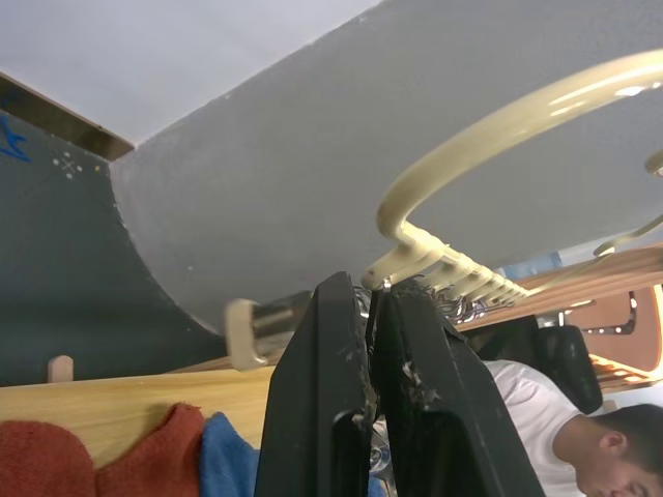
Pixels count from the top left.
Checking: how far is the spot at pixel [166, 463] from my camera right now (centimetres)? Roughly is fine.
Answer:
28cm.
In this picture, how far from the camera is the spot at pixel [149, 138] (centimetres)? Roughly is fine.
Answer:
108cm.
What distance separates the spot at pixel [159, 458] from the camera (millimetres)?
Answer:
280mm.
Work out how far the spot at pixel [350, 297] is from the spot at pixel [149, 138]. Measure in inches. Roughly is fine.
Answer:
45in.
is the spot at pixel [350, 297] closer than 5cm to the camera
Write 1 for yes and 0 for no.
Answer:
0
